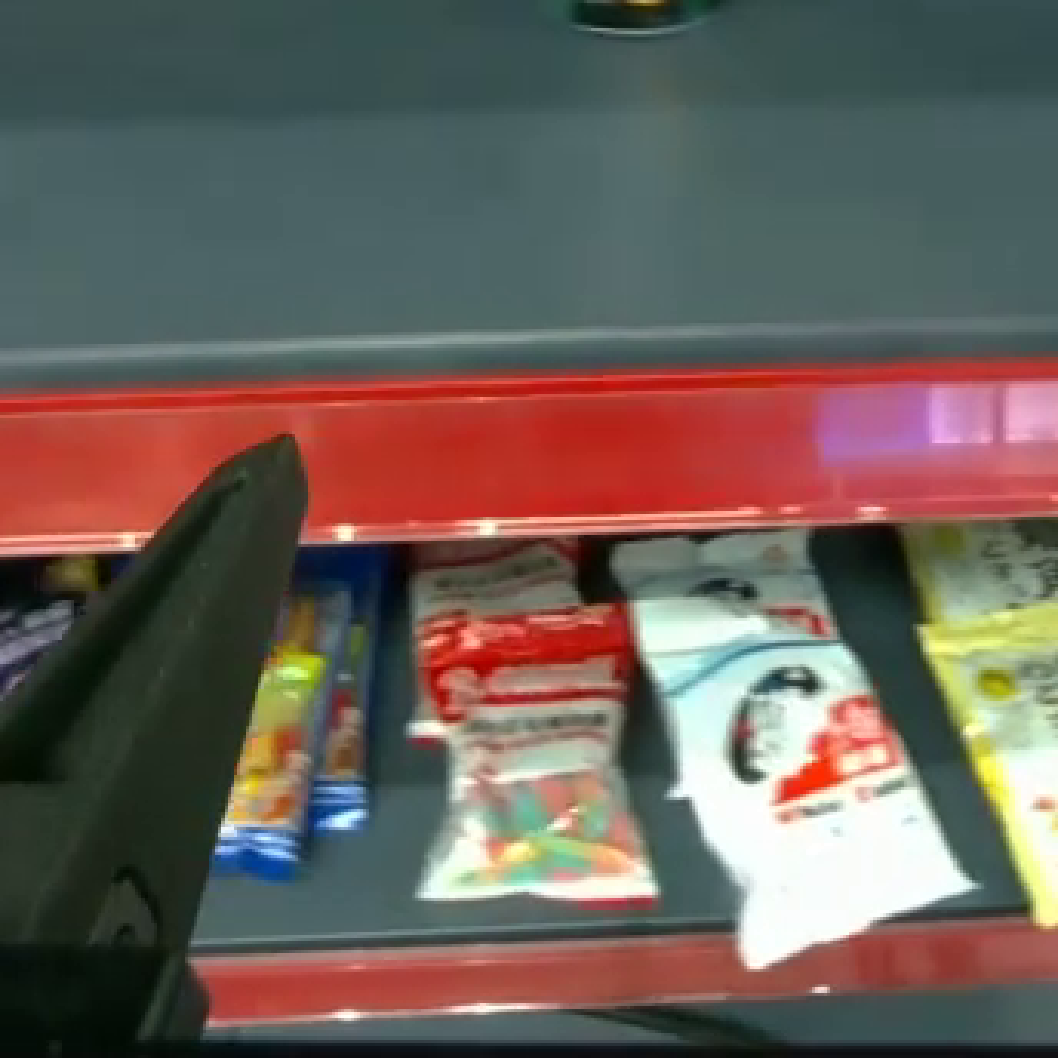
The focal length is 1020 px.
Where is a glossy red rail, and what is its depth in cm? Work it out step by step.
Position in the image: (616, 453)
Edge pixels: (624, 375), (630, 526)
Size in pixels = sqrt((630 - 624)^2 + (526 - 375)^2) = 151 px
Physical size ≈ 3.5 cm
Depth = focal length * physical size / size in pixels = 1020 * 3.5 / 151 = 23.6 cm
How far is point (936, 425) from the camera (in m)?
0.237
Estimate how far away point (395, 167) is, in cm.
28.9
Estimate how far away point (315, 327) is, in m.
0.238
